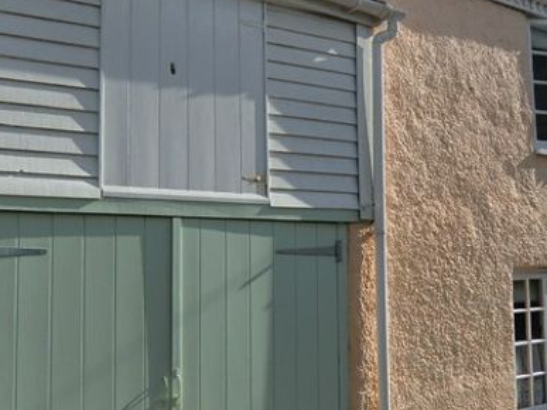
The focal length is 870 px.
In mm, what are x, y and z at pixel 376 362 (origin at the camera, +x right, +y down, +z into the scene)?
(810, 1229, 6841)

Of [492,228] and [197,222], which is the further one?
[492,228]

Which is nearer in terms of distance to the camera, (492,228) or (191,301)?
(191,301)

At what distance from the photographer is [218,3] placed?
6.19 meters

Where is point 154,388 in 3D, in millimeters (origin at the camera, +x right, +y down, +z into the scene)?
(-745, 1148, 5552)

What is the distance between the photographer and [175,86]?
5865 mm

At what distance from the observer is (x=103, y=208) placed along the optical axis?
5.39m

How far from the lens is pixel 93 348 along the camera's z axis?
5295 millimetres

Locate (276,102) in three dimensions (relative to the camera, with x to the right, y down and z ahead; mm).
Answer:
(22, -769, 6466)

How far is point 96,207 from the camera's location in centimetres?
536

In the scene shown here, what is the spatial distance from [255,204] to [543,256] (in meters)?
3.81

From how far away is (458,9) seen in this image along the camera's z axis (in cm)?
816

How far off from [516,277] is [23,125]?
5.29 metres

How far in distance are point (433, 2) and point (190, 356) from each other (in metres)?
4.11

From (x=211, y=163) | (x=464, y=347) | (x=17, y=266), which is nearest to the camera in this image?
(x=17, y=266)

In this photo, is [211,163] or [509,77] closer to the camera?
[211,163]

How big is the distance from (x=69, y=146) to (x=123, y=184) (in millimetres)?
423

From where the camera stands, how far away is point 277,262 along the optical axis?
632 cm

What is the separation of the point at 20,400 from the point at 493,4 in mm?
5925

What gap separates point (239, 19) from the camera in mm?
6324

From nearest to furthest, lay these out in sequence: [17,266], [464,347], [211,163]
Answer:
1. [17,266]
2. [211,163]
3. [464,347]

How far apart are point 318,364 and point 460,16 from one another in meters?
3.70

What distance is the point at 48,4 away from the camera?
210 inches
